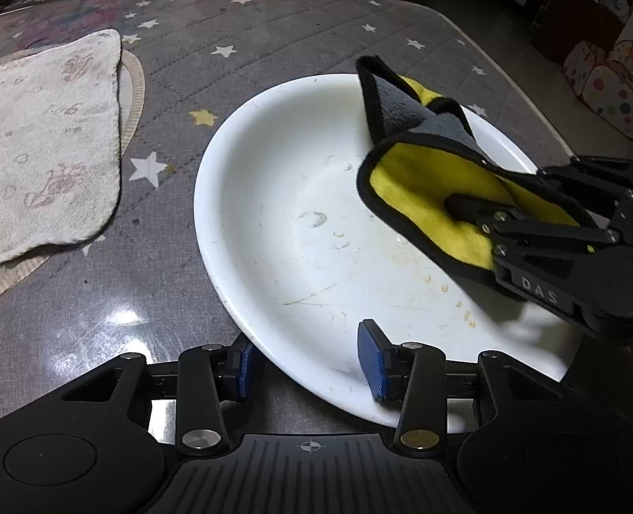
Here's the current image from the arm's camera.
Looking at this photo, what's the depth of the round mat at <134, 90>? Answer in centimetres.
24.9
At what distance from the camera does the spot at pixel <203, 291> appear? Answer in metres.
0.174
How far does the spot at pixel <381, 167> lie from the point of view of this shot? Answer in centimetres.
22.4
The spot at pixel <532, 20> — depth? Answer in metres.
3.075
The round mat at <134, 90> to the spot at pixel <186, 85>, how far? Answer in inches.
1.7
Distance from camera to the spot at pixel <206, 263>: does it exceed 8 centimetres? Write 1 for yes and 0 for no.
1
